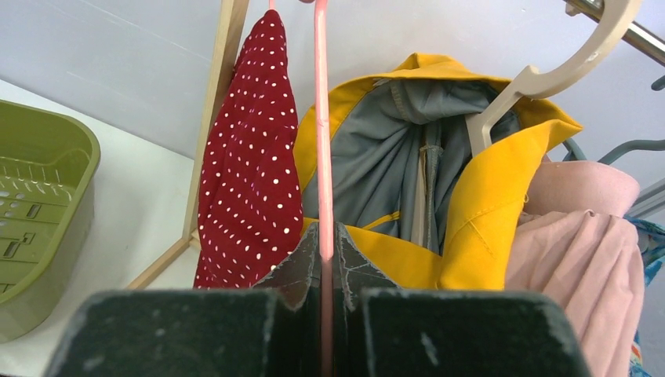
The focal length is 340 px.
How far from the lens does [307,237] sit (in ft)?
0.394

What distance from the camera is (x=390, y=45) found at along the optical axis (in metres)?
0.480

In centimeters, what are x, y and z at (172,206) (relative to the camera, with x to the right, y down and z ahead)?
(-29.2, 3.0, 62.2)

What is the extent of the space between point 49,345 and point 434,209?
0.508 meters

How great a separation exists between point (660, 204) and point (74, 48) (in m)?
1.034

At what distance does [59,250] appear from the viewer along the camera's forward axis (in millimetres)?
372

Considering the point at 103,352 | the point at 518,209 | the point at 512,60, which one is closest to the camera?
the point at 103,352

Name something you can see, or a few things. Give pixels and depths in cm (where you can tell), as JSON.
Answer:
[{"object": "pink garment", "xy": [579, 236], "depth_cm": 19.9}, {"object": "yellow coat", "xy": [470, 212], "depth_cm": 20.9}, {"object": "beige hanger", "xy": [550, 74]}, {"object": "wooden rack", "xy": [223, 71], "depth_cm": 34.8}]

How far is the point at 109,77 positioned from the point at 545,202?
0.690 metres

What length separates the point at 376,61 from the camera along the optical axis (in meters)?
0.500

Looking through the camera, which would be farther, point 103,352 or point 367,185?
point 367,185

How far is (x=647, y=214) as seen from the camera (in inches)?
22.96

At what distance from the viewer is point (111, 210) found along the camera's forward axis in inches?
22.57

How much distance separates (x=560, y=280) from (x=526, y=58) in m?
0.373

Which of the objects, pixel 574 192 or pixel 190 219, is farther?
pixel 190 219

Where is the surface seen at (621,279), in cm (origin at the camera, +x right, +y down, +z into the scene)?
(16.0, 4.9, 18.5)

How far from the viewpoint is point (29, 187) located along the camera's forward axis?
52.2 centimetres

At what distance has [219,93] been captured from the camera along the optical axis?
368mm
